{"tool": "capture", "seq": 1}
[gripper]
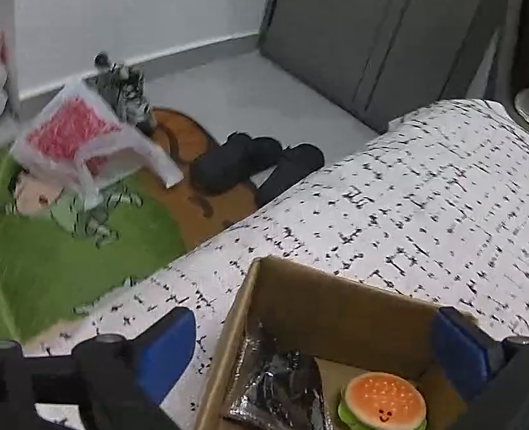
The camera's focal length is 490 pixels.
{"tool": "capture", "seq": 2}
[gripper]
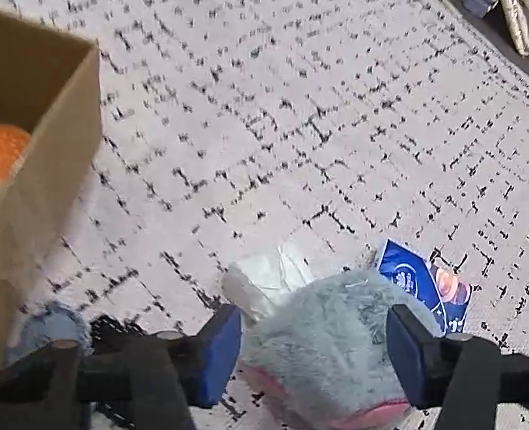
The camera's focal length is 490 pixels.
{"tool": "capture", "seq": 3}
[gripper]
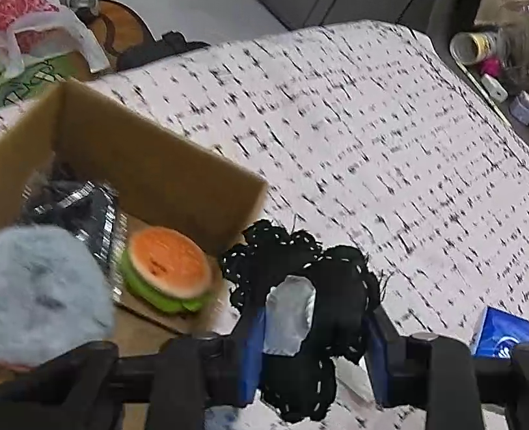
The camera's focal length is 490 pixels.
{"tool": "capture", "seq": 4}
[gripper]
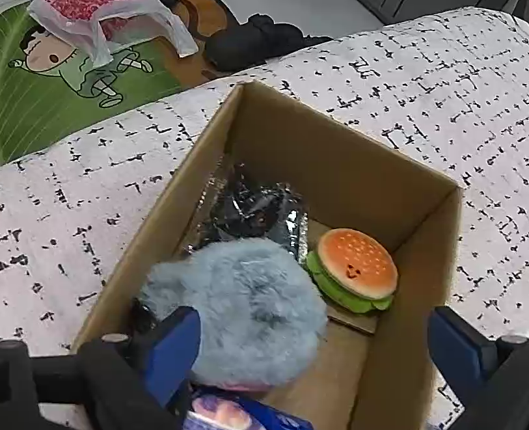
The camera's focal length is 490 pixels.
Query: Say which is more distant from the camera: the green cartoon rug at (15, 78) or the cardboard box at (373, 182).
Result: The green cartoon rug
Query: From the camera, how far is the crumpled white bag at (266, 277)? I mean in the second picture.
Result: 25.9 centimeters
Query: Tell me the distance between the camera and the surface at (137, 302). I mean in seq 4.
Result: 23.7 centimeters
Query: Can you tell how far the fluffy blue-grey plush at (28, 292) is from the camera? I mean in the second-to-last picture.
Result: 22.6 centimeters
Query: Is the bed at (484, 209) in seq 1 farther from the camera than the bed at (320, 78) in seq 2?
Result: Yep
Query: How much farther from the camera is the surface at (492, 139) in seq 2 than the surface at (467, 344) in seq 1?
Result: 34.6 centimeters
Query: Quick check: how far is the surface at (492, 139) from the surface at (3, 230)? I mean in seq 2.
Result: 44.5 centimeters
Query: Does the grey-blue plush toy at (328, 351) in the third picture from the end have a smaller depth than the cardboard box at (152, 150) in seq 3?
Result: Yep
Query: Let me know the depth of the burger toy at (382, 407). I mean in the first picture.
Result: 29.6 centimeters
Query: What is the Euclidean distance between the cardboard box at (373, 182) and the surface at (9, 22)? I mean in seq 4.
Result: 105.4 centimeters
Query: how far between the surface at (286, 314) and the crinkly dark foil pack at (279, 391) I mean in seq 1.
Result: 6.0 centimeters
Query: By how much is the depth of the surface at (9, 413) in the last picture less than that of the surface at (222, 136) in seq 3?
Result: 36.9 centimeters
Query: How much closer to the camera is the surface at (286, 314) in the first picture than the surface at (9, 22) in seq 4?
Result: 64.7 centimeters
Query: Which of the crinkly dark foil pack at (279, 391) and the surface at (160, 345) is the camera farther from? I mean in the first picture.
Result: The crinkly dark foil pack at (279, 391)
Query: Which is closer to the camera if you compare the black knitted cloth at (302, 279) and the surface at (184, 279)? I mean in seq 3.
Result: The black knitted cloth at (302, 279)
